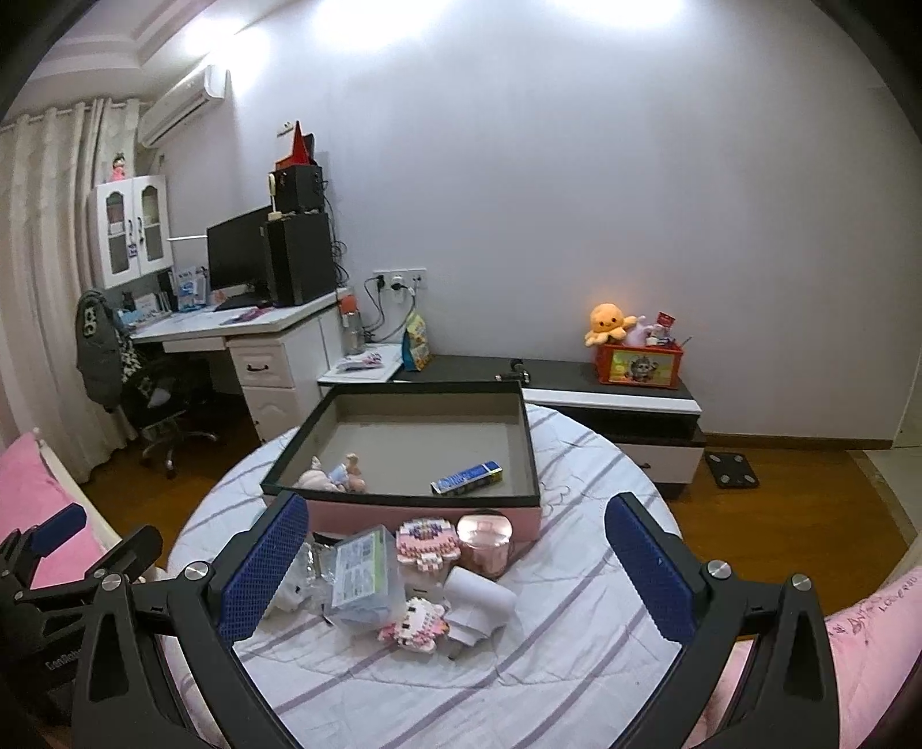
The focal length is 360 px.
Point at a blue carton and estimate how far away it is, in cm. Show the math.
Position in the image: (467, 480)
Endpoints: (432, 492), (502, 469)
Span in the image = sqrt((502 - 432)^2 + (492 - 469)^2) = 74 px
Physical span: about 8.1 cm
Depth = focal length * physical span / span in the image = 360 * 8.1 / 74 = 39.4 cm
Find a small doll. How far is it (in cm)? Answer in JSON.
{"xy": [336, 476], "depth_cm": 36.7}
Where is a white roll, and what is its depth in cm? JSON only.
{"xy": [481, 600], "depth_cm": 22.1}
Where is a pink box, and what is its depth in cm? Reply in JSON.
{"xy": [424, 509], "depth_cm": 30.2}
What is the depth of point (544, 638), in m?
0.219
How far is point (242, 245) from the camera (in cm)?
138.2
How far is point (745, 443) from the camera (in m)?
1.365
